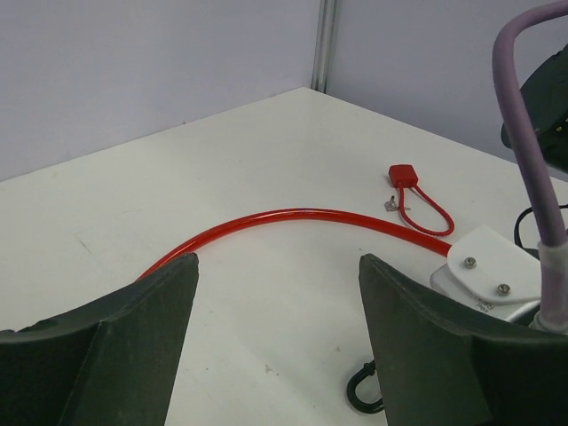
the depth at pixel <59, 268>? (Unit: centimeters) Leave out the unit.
34.2

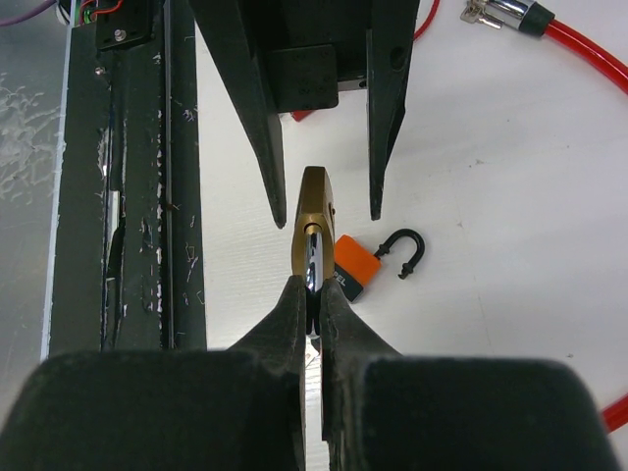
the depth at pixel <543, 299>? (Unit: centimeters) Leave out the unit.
30.2

